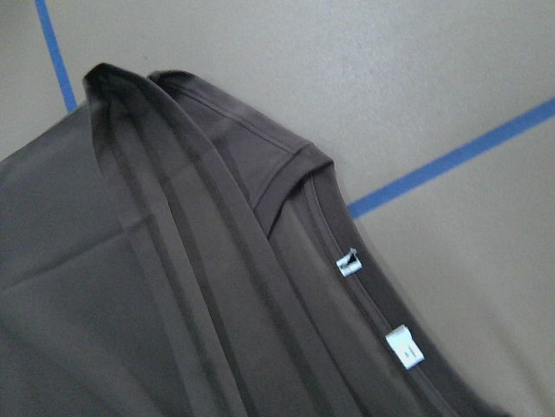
### Estimate the distance from the camera to the spot at (61, 379). Round it. Spell it out.
Twenty-eight centimetres

### From the camera, how far is the spot at (519, 289)? Round it. Spell it out.
Twenty-two centimetres

### Depth estimate for the spot at (194, 155), please. Round it. Spell it out.
Twenty-nine centimetres

### For this image, determine the depth of the spot at (448, 51). Round it. Spell it out.
Twenty-six centimetres

### please estimate depth for the spot at (336, 332)
Round it. Spell it out.
Twenty-four centimetres

### Tell me the distance from the viewpoint to the spot at (525, 14). Round it. Spell it out.
Twenty-five centimetres

